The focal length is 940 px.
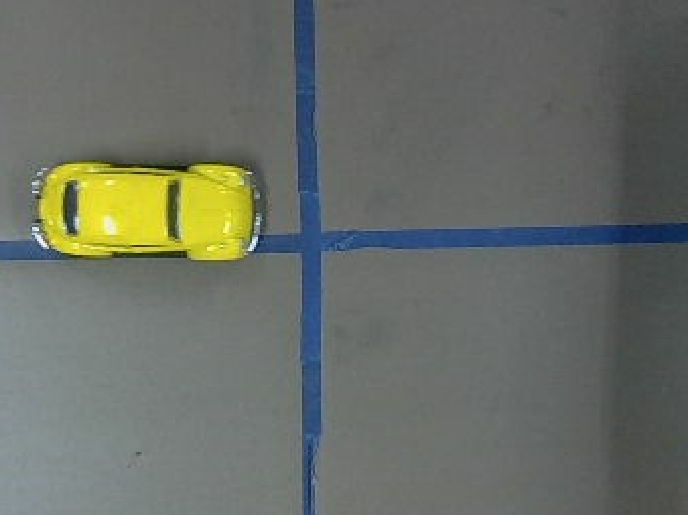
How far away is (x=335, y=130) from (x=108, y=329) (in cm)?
15.8

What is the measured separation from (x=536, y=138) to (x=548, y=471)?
17.8 cm

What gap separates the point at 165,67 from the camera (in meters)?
0.49

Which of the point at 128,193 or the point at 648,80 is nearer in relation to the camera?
the point at 128,193

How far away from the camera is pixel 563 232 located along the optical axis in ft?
1.67

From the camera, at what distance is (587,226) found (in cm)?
50.8

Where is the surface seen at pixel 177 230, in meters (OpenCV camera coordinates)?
(-0.082, -0.014, 0.465)

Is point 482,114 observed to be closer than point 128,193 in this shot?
No

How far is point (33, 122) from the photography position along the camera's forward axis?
1.579ft

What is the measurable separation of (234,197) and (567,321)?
7.44 inches

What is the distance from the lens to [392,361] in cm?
50.3

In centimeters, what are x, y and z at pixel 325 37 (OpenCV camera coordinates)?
(-1.0, -11.2, 49.2)

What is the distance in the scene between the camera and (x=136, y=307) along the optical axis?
49.0 centimetres

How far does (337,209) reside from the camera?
1.630 feet

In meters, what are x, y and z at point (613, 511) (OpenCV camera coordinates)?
(0.147, 0.139, 0.517)

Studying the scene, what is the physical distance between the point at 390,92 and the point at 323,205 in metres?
0.07

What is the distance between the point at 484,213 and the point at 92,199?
20.1 centimetres

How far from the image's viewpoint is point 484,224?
1.652 ft

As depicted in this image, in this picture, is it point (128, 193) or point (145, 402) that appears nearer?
point (128, 193)

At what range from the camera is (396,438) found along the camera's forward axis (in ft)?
1.66

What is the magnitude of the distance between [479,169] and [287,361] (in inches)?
5.61
